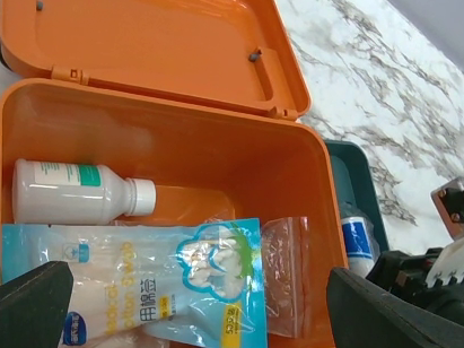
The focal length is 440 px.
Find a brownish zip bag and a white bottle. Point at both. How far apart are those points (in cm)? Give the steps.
Brownish zip bag: at (285, 286), depth ≈ 32.6 cm
White bottle: at (75, 190), depth ≈ 30.4 cm
Gap in the image plane ≈ 16.3 cm
Depth gap = 32.6 − 30.4 = 2.2 cm
Distance = √(gap in the image plane² + depth gap²) = √(16.3² + 2.2²) = 16.4 cm
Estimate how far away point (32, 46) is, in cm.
25.5
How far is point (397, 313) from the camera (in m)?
0.10
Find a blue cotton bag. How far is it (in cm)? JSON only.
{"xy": [154, 290], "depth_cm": 28.9}
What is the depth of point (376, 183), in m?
0.53
